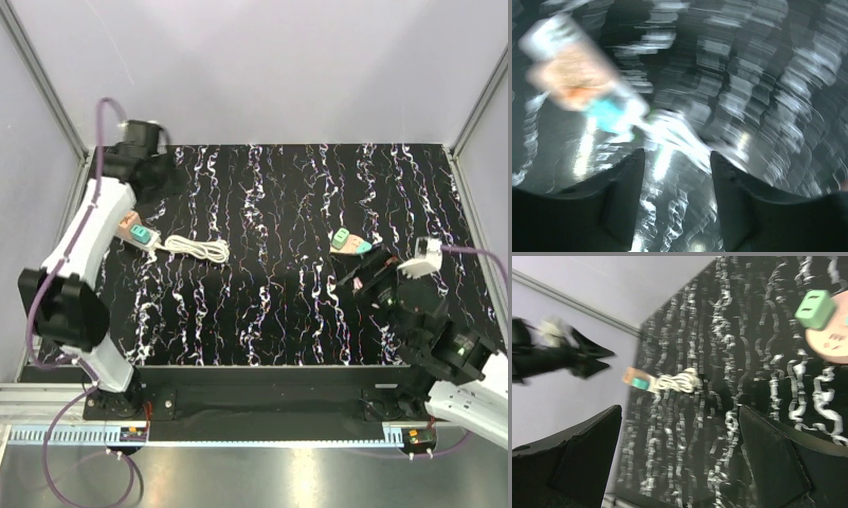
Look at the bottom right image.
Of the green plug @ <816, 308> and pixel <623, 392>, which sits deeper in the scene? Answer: pixel <623, 392>
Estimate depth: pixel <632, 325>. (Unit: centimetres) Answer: roughly 100.4 cm
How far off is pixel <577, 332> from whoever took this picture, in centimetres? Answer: roughly 48.5 cm
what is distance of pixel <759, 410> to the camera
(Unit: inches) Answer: roughly 14.7 in
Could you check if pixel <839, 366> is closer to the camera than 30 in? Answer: yes
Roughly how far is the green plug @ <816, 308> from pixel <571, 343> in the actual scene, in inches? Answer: roughly 18.4 in
